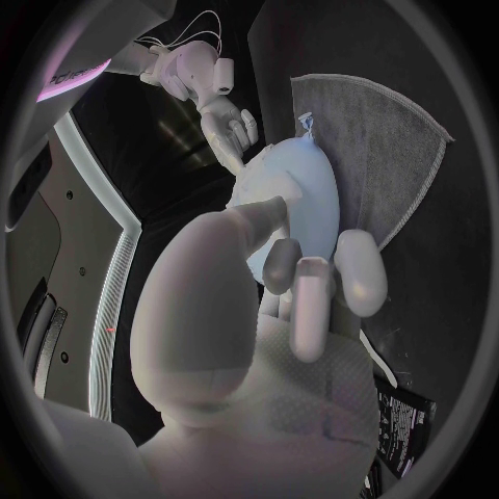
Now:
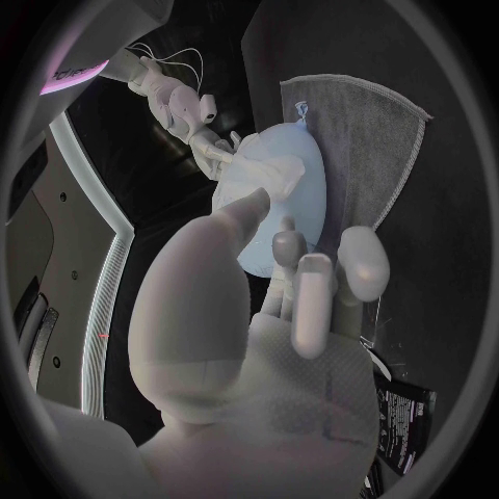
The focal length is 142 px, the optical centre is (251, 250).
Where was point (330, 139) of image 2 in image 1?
[345, 143]
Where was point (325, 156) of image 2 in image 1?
[340, 159]
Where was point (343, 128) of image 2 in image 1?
[360, 133]
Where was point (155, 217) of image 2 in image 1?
[162, 212]
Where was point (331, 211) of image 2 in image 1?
[343, 216]
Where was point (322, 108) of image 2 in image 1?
[338, 109]
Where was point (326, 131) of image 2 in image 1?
[342, 134]
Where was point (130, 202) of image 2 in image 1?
[137, 197]
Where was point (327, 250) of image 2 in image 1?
hidden
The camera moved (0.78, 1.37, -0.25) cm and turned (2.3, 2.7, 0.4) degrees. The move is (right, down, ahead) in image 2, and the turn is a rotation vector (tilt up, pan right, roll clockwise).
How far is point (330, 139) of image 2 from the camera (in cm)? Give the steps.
In image 1: (345, 143)
Lens distortion: too large to triangulate
Depth ≈ 15.7 cm
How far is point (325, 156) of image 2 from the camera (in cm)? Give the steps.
In image 1: (340, 159)
Lens distortion: too large to triangulate
Depth ≈ 17.8 cm
